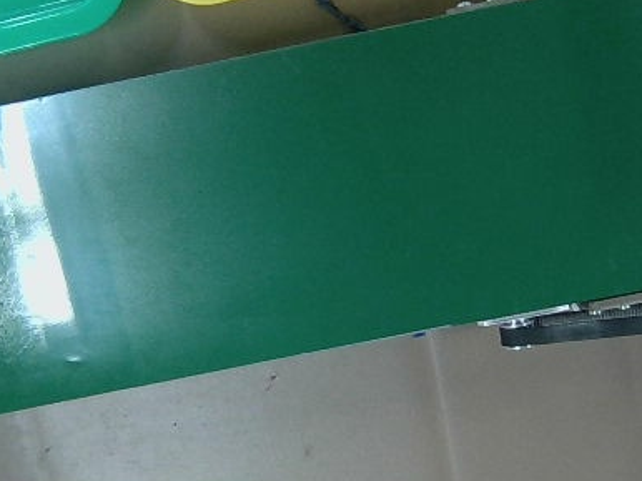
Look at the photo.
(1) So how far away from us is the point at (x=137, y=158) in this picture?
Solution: It's 38.1 cm away.
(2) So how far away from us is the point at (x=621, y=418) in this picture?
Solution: It's 45.6 cm away.
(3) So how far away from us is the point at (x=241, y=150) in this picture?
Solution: It's 37.7 cm away.
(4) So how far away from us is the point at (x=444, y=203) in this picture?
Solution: It's 37.4 cm away.
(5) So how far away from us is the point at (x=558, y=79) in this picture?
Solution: It's 36.2 cm away.
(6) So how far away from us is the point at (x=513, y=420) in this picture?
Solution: It's 46.0 cm away.
